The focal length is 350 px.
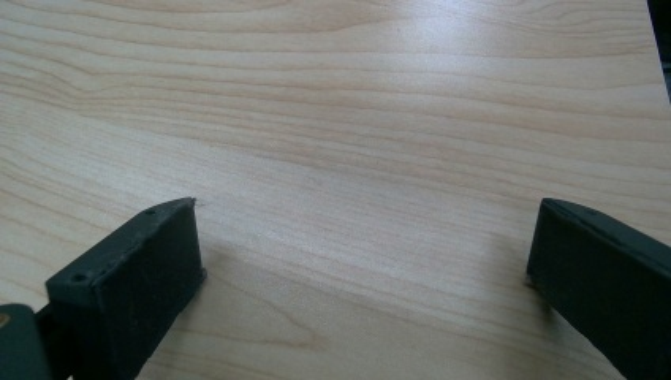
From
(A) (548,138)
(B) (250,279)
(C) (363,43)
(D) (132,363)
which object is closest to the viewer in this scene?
(D) (132,363)

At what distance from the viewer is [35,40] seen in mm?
141

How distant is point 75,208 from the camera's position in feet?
0.35

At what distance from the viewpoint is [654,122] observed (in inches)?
4.72

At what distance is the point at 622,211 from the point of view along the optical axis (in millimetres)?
105

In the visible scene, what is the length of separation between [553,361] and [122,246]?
10.3cm

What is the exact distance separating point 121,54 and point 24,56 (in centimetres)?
3.9

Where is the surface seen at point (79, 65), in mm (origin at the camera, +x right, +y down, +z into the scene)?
(-100, -49, 134)

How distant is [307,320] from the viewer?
92 mm

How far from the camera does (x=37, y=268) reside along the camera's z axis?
0.10 meters

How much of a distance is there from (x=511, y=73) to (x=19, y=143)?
7.05 inches

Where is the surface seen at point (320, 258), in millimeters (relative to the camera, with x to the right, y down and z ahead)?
(-4, 20, 99)

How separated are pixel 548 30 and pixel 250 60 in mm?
122

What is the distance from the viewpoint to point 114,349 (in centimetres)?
5.6

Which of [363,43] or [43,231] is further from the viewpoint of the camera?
[363,43]

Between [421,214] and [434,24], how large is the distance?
0.285ft

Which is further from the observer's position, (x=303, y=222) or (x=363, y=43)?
(x=363, y=43)

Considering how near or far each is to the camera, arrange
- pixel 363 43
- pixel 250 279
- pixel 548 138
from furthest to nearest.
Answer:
1. pixel 363 43
2. pixel 548 138
3. pixel 250 279

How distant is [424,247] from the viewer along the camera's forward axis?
10.0cm

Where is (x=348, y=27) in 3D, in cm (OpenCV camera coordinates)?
(0.6, -6.7, 14.2)

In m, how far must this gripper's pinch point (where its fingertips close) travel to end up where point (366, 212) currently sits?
0.007

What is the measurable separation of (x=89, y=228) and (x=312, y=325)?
0.242ft

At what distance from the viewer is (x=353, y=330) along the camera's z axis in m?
0.09

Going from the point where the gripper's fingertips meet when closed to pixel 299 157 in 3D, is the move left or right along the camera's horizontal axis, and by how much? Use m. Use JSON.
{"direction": "left", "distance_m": 0.020}

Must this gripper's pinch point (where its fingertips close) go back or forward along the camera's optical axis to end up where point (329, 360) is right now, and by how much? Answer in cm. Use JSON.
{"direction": "back", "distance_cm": 2.5}

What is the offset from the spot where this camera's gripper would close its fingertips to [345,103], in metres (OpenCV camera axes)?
(-0.005, -0.038, 0.012)

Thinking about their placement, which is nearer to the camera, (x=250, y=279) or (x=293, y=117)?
(x=250, y=279)
